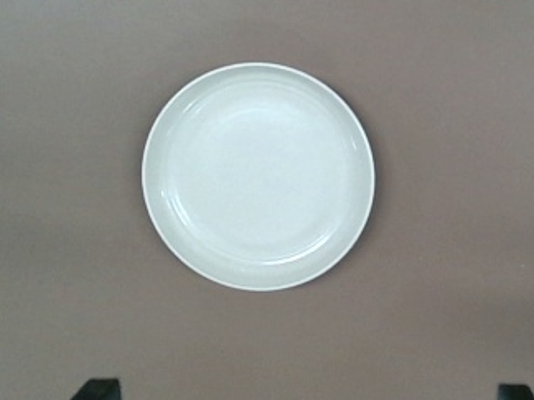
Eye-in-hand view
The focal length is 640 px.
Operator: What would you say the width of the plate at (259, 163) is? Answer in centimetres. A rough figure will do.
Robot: My estimate is 20 cm.
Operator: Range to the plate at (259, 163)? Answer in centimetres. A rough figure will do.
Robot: That's 56 cm.
